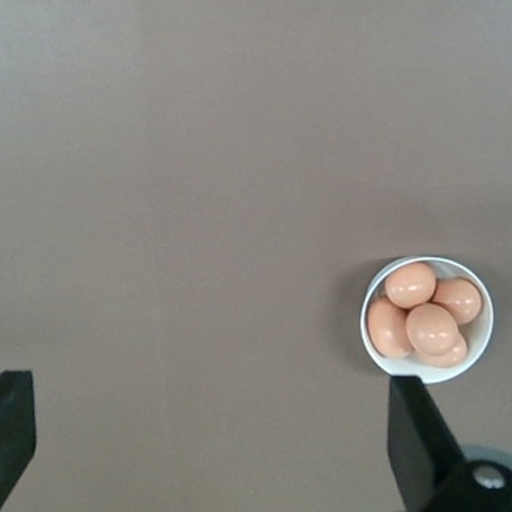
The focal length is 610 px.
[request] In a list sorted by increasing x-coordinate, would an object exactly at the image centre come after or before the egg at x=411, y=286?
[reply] before
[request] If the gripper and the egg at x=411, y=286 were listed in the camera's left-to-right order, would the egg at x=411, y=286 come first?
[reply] no
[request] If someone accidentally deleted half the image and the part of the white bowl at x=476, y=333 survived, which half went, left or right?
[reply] left
